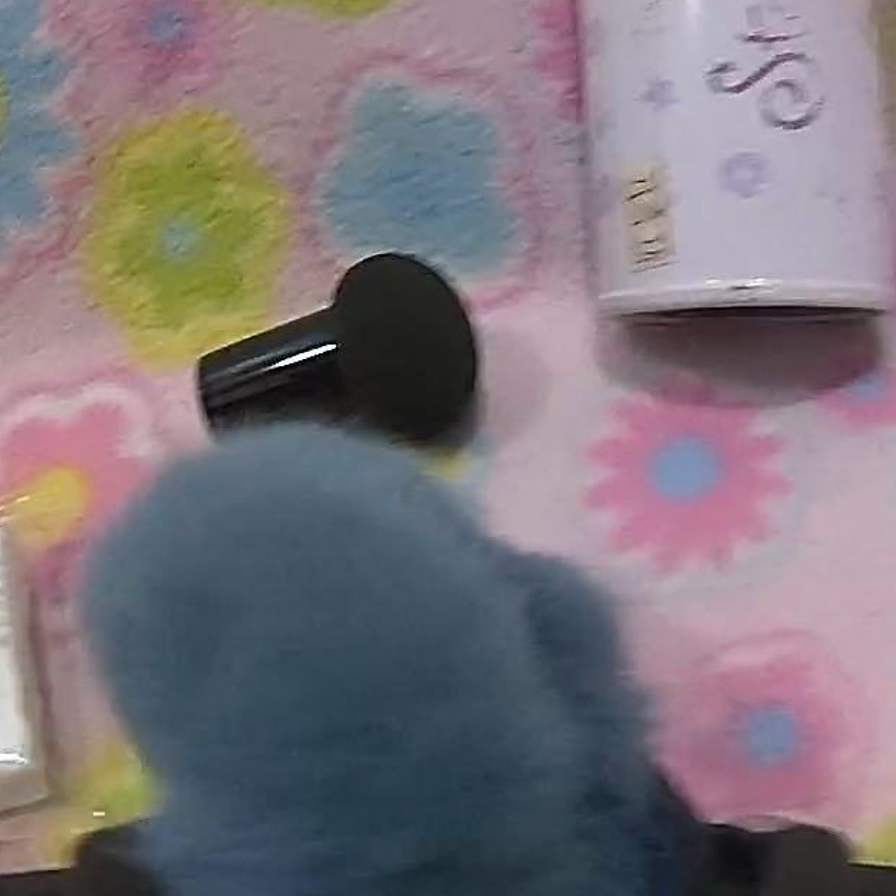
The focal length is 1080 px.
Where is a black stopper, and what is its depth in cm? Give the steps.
Pixel: (352, 355)
Edges: (246, 338), (480, 358)
Size in pixels = √((480 − 246)² + (358 − 338)²) = 235 px
True size ≈ 4.8 cm
Depth = focal length × true size / size in pixels = 1080 × 4.8 / 235 = 22.1 cm
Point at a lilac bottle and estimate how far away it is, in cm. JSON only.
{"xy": [725, 2], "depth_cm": 18.1}
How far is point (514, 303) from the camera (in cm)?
24.1
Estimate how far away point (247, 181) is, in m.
0.233
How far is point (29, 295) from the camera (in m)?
0.241
